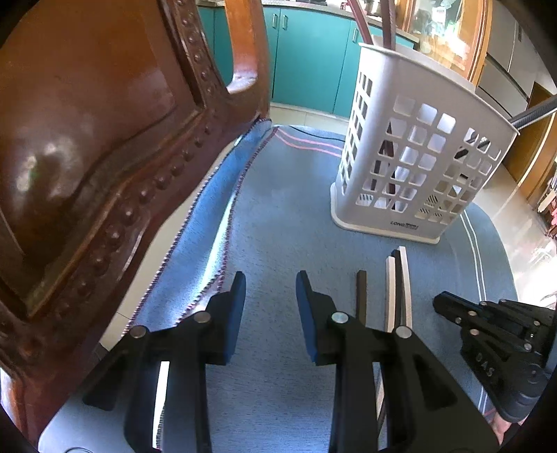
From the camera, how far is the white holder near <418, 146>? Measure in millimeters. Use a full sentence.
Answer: The white holder near <418, 146> has a depth from the camera of 114 mm.
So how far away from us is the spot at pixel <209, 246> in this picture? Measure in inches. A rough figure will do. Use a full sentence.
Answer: The z-distance from the camera to the spot at pixel <209, 246> is 6 in.
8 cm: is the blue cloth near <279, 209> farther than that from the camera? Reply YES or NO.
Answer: YES
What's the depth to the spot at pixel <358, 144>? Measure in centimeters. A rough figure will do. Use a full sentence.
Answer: Measured from the camera, the spot at pixel <358, 144> is 14 cm away.
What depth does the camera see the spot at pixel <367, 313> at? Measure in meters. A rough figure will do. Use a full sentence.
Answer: The estimated depth of the spot at pixel <367, 313> from the camera is 0.14 m.
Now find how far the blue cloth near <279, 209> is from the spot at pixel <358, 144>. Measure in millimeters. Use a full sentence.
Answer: The distance separating the spot at pixel <358, 144> and the blue cloth near <279, 209> is roughly 90 mm.
